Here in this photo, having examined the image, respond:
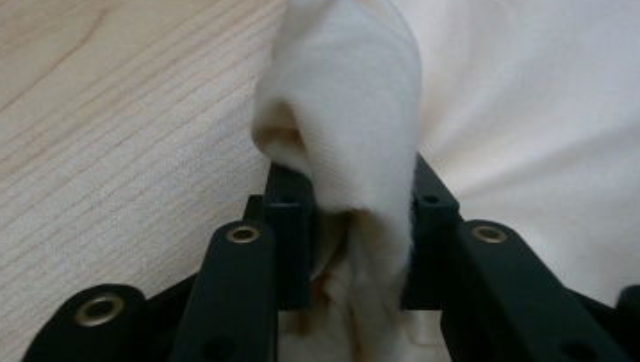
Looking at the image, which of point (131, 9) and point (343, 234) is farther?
point (131, 9)

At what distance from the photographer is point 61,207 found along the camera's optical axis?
103 millimetres

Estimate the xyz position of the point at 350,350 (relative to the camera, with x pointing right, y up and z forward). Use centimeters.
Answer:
(0.6, -3.6, 8.4)

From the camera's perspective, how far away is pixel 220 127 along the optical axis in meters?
0.118

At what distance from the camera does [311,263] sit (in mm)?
84

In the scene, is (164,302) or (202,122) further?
(202,122)

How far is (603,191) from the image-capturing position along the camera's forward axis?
109 mm

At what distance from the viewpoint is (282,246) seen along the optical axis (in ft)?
0.248

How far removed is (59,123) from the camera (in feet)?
0.364

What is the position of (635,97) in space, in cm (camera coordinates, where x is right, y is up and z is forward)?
(10.3, 2.8, 12.7)

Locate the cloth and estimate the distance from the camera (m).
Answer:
(344, 127), 0.076 m

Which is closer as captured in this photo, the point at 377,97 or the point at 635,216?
the point at 377,97

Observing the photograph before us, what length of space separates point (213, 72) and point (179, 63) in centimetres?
1.1

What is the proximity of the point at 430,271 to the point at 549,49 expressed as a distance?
0.100m

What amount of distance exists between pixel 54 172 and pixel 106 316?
2.69 inches

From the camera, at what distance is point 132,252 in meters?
0.102

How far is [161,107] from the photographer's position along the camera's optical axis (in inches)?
4.62

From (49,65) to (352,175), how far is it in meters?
0.107
